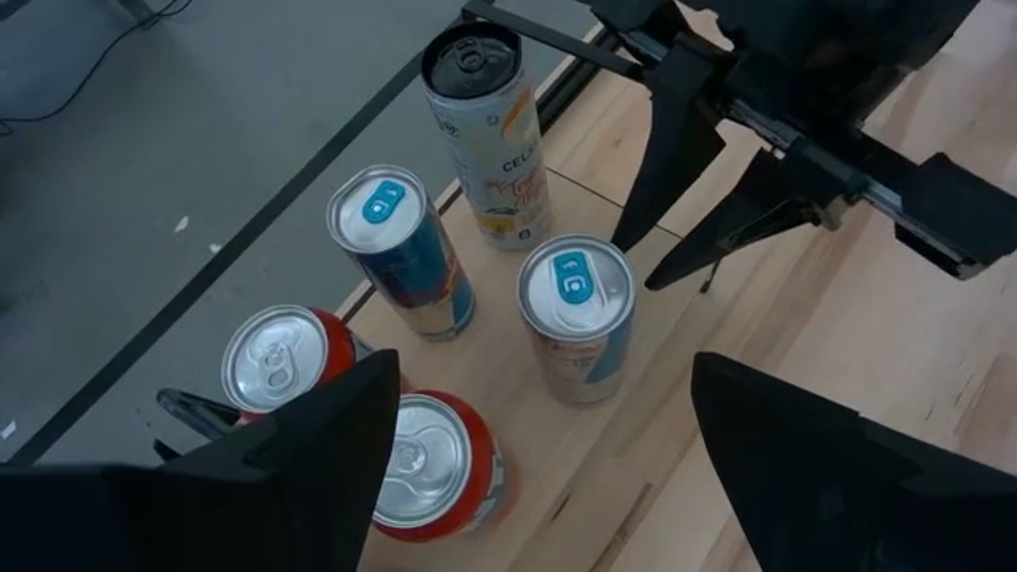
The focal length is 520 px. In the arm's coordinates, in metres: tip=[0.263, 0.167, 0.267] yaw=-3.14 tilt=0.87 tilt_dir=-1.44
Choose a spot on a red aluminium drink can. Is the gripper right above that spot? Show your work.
Red aluminium drink can: pixel (442, 494)
Spot straight below the gripper: (589, 518)
Offset right in the picture: about -0.055 m
Offset up in the picture: about -0.007 m (measured in the arm's xy plane; from this camera angle, the point appears above the landing spot)
Picture right, in the arm's axes = (cos(yaw), sin(yaw)) = (cos(-3.14), sin(-3.14)) = (-1.000, -0.002)
Picture up, in the arm's axes = (-sin(yaw), cos(yaw)) = (0.002, -1.000)
Move = offset right * picture right + offset up * picture up = -0.055 * (-1.000, -0.002) + (-0.007) * (0.002, -1.000) = (0.055, 0.007) m
New position = tip + move = (0.263, 0.167) + (0.055, 0.007) = (0.318, 0.174) m
Distance to move = sqrt(0.055^2 + 0.007^2) = 0.055 m
Lined up (within 0.02 m)? 0.055 >= 0.02, so no
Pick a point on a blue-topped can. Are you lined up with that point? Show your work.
Blue-topped can: pixel (386, 229)
Spot straight below the gripper: (589, 518)
Offset right in the picture: about -0.086 m
Offset up in the picture: about 0.113 m
Picture right, in the arm's axes = (cos(yaw), sin(yaw)) = (cos(-3.14), sin(-3.14)) = (-1.000, -0.002)
Picture up, in the arm's axes = (-sin(yaw), cos(yaw)) = (0.002, -1.000)
Move = offset right * picture right + offset up * picture up = -0.086 * (-1.000, -0.002) + 0.113 * (0.002, -1.000) = (0.086, -0.113) m
New position = tip + move = (0.263, 0.167) + (0.086, -0.113) = (0.349, 0.054) m
Distance to move = sqrt(0.086^2 + (-0.113)^2) = 0.142 m
Lined up (within 0.02 m)? 0.142 >= 0.02, so no
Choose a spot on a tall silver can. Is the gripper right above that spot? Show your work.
Tall silver can: pixel (479, 88)
Spot straight below the gripper: (589, 518)
Offset right in the picture: about -0.037 m
Offset up in the picture: about 0.178 m
Picture right, in the arm's axes = (cos(yaw), sin(yaw)) = (cos(-3.14), sin(-3.14)) = (-1.000, -0.002)
Picture up, in the arm's axes = (-sin(yaw), cos(yaw)) = (0.002, -1.000)
Move = offset right * picture right + offset up * picture up = -0.037 * (-1.000, -0.002) + 0.178 * (0.002, -1.000) = (0.037, -0.178) m
New position = tip + move = (0.263, 0.167) + (0.037, -0.178) = (0.300, -0.011) m
Distance to move = sqrt(0.037^2 + (-0.178)^2) = 0.182 m
Lined up (within 0.02 m)? 0.182 >= 0.02, so no
